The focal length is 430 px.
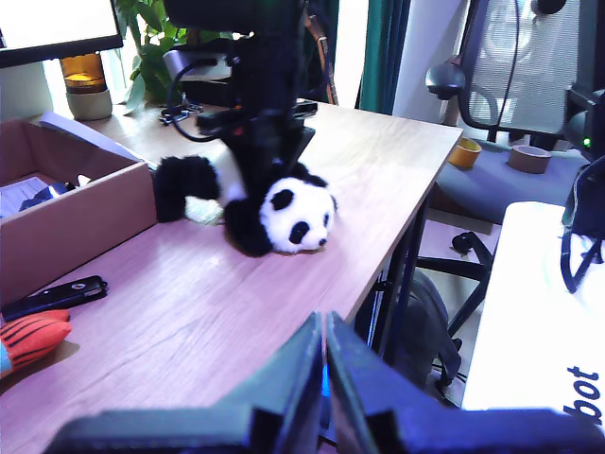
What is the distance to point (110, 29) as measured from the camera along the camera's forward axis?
0.617m

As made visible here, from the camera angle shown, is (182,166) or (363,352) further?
(182,166)

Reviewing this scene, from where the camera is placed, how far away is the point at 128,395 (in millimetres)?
266

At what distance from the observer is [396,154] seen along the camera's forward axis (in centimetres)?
60.8

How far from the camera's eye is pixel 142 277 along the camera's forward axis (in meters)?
0.360

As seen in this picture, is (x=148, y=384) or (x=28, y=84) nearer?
(x=148, y=384)

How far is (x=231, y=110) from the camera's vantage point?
0.371 m

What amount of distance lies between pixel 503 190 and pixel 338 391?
1.095 metres

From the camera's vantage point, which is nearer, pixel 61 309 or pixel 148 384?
pixel 148 384

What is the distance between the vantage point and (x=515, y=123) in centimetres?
124.8

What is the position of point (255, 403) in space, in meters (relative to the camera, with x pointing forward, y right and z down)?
(0.080, -0.011, 0.032)

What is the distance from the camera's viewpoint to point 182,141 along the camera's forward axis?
621 millimetres

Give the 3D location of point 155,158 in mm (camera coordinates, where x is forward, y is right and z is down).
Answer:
(566, -207, -101)

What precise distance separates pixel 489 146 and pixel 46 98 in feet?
3.683

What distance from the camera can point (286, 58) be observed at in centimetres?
36.3

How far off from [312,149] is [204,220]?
9.00 inches

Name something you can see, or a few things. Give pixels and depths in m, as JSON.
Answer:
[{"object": "chair", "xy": [510, 105], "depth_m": 1.234}]

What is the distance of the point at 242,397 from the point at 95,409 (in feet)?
0.729
